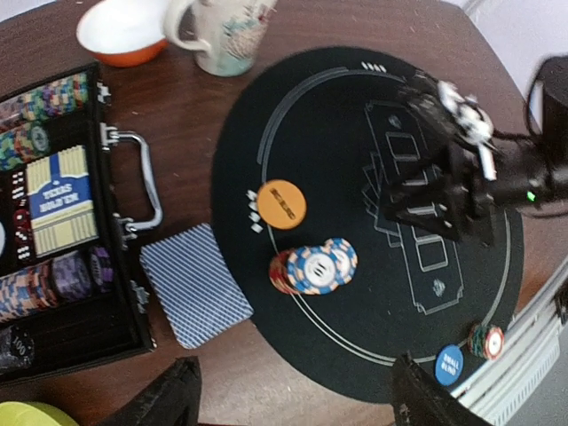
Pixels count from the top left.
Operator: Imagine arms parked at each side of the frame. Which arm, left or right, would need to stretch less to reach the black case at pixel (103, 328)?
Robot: Left.
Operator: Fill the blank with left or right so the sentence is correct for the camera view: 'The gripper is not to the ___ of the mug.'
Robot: Left.
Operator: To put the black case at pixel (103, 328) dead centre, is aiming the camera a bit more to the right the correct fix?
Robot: No.
